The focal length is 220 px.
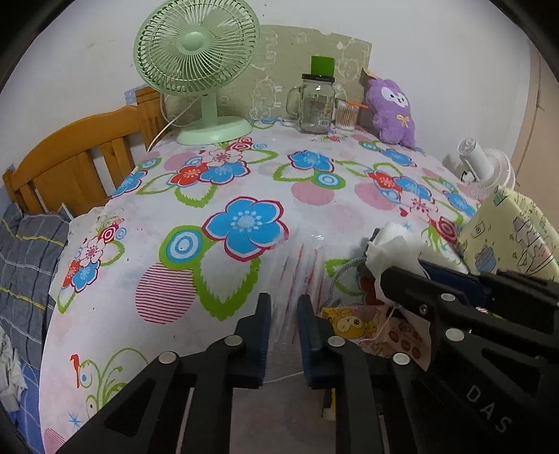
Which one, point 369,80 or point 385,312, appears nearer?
point 385,312

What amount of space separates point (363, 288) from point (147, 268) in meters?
0.190

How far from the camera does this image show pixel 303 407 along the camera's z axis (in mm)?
103

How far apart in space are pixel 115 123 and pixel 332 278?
2.131ft

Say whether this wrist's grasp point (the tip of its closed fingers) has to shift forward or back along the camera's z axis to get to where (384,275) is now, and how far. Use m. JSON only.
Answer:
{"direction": "back", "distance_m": 0.020}

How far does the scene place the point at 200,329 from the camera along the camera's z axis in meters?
0.135

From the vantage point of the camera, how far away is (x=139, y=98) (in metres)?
0.361

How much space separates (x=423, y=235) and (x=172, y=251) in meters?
0.271

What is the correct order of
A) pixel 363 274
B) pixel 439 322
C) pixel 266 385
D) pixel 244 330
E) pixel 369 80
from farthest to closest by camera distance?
pixel 369 80
pixel 363 274
pixel 266 385
pixel 244 330
pixel 439 322

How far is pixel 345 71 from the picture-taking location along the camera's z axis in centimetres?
43.1

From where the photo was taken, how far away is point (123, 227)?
0.662ft

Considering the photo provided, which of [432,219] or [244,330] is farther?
[432,219]

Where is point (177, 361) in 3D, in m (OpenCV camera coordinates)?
(-0.038, 0.043, 0.063)

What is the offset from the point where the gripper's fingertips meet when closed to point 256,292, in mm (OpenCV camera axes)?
(-19, 2, 29)

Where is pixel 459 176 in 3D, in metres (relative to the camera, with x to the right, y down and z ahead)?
(0.846, -0.320, 0.723)

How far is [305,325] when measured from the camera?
3.59 inches

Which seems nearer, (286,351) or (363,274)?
(286,351)

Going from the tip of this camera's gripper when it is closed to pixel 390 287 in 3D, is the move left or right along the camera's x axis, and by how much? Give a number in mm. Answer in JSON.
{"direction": "right", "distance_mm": 60}

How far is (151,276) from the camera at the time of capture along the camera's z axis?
0.531 feet

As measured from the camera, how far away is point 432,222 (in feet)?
0.772

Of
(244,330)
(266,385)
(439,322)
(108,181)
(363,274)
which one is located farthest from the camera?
(108,181)

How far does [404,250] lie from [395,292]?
25mm

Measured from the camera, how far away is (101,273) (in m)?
0.156

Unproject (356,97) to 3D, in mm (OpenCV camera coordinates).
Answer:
(215, -424, 491)

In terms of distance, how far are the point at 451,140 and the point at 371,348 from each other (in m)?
0.934

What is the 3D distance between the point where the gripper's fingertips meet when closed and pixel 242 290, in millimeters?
42

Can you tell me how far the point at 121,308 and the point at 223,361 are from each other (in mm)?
135
